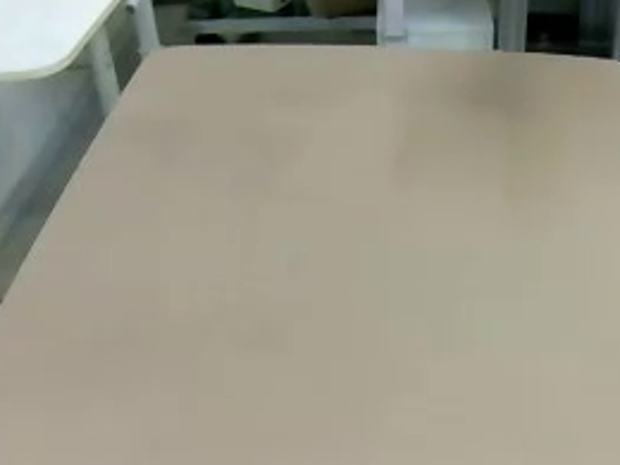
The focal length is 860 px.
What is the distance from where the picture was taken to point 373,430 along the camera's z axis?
2.005 feet

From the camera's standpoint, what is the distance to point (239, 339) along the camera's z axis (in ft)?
2.27

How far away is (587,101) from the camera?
3.044 feet

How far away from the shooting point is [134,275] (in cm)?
76.6

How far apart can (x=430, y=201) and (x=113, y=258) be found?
0.30 meters

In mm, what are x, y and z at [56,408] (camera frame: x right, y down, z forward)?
(-202, 135, 655)

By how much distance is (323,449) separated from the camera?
0.60 meters

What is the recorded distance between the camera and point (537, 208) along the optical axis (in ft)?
2.60

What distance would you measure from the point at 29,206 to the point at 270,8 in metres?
0.93

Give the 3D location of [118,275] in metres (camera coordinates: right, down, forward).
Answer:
(-0.173, 0.036, 0.768)

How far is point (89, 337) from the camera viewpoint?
2.336 feet

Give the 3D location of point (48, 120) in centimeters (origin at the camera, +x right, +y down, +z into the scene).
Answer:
(-83.8, -37.8, 270.2)

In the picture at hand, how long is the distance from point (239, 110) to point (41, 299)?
328mm

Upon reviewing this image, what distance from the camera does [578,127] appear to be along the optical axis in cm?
89.0

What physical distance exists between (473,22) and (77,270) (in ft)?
4.91

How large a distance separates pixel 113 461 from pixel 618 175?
547 millimetres

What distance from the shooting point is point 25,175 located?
102.72 inches
